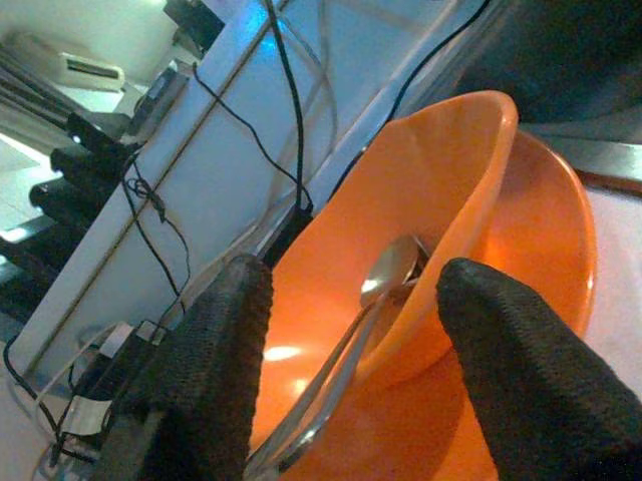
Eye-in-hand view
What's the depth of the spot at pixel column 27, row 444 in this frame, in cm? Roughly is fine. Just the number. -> 57
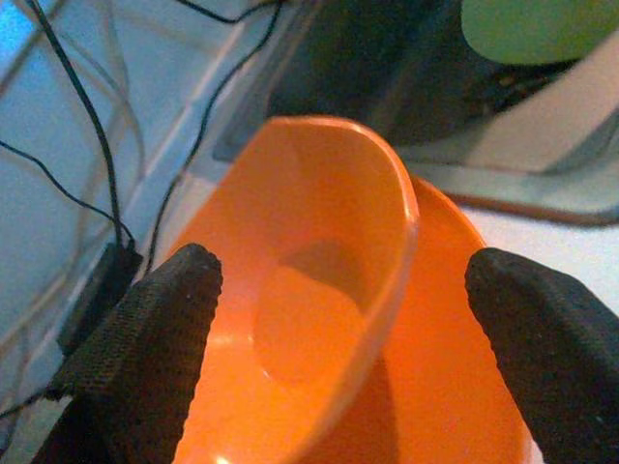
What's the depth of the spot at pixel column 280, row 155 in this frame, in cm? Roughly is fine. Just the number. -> 23
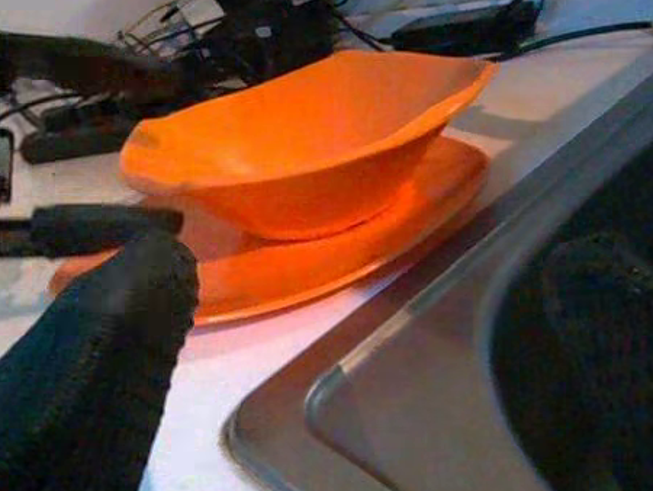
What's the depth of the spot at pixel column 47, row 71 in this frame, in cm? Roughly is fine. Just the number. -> 24
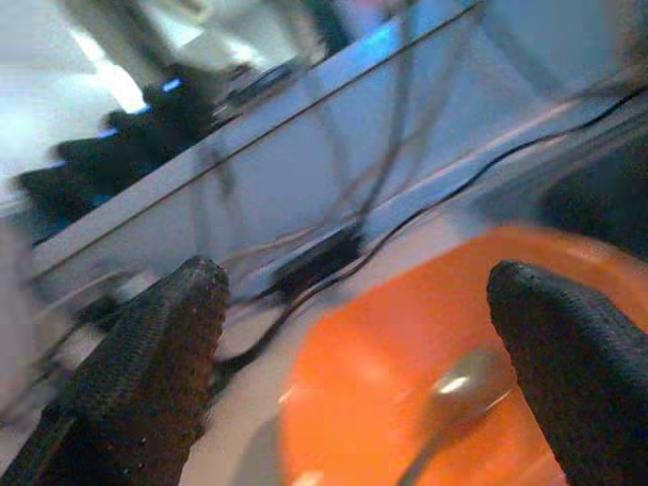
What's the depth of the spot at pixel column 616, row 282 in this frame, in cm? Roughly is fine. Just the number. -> 19
